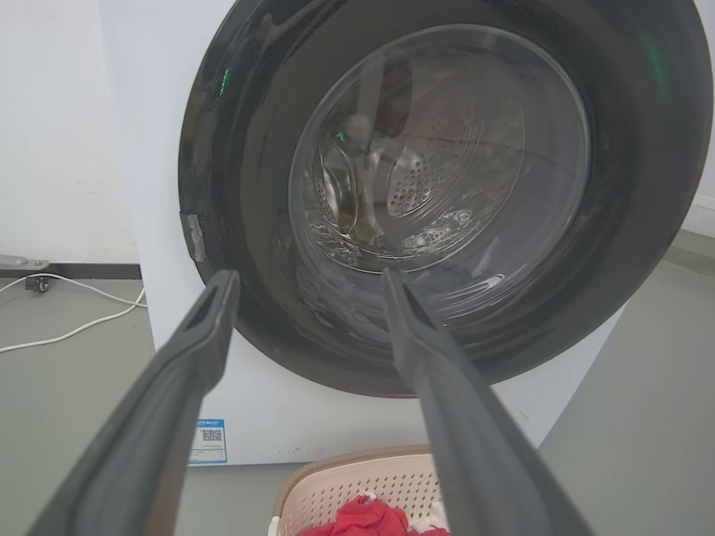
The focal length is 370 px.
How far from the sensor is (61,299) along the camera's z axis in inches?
37.05

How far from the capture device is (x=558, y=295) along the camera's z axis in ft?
1.475

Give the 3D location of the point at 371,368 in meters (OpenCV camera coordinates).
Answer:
(0.016, 0.123, 0.459)

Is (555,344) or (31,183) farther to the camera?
(31,183)

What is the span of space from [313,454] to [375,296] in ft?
1.049

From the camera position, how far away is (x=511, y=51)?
1.064ft

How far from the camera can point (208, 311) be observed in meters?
0.086

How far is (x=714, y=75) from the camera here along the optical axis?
376 mm

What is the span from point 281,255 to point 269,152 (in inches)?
4.22

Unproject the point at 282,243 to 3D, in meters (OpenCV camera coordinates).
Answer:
(-0.078, -0.025, 0.374)

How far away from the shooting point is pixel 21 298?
3.015 ft

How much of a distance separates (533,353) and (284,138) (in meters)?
0.390

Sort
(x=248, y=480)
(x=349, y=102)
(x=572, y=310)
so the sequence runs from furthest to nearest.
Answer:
(x=248, y=480) → (x=572, y=310) → (x=349, y=102)

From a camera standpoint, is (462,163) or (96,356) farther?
(96,356)

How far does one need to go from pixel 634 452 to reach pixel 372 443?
53.4cm

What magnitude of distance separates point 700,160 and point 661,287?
120.1 centimetres

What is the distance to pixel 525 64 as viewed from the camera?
33.3cm

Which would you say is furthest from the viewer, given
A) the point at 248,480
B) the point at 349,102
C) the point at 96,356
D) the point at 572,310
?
the point at 96,356

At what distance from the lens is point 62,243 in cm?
95.7

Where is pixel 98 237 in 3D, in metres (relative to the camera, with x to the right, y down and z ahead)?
(-0.746, -0.089, 0.973)

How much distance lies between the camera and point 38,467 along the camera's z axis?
1.834 ft

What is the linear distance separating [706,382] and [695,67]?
3.096 ft

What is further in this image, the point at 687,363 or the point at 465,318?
the point at 687,363
